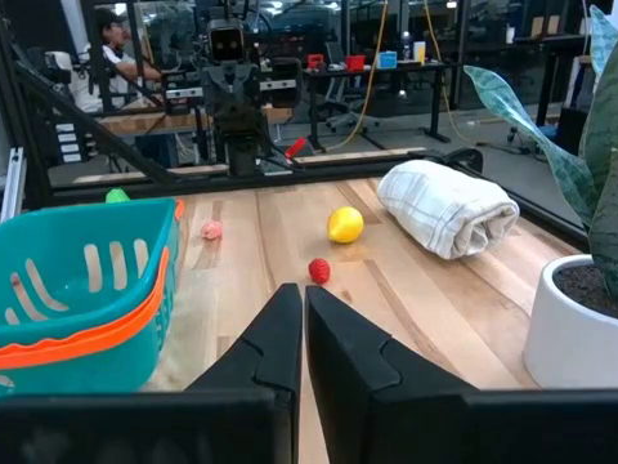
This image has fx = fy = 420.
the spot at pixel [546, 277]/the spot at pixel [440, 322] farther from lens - the spot at pixel [440, 322]
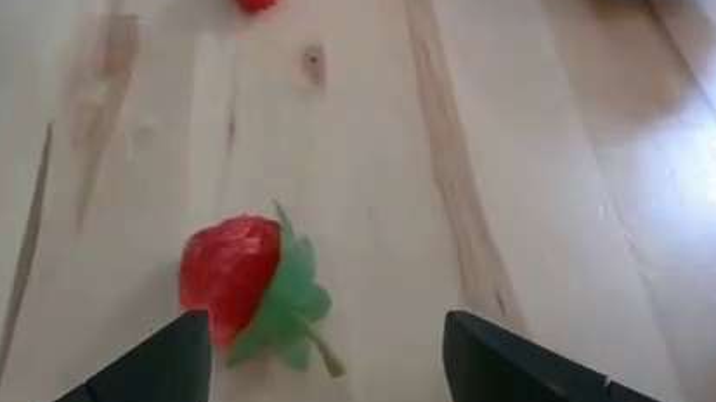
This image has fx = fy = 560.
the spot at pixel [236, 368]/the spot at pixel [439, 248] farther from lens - the spot at pixel [439, 248]
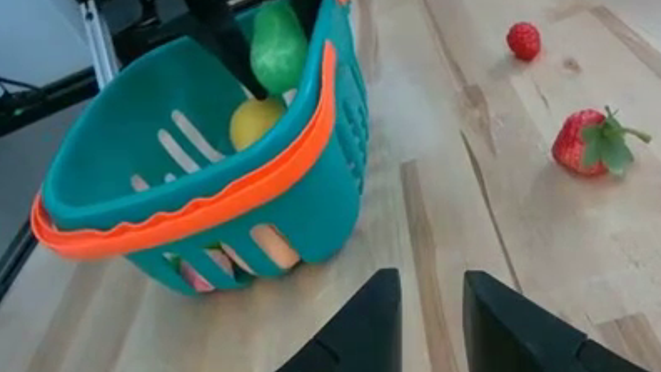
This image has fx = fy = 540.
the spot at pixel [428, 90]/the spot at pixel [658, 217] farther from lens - the spot at pixel [428, 90]
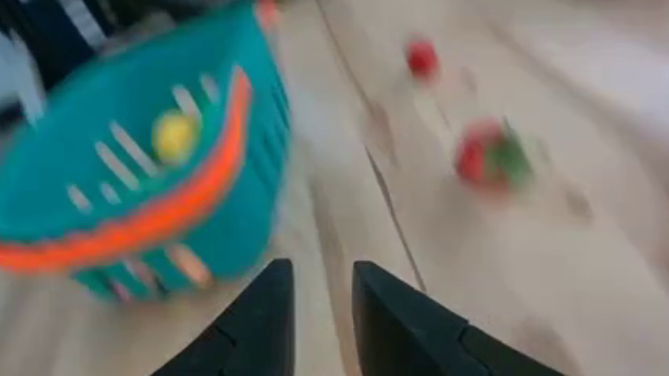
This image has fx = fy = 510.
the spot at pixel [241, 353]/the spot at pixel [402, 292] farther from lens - the spot at pixel [402, 292]
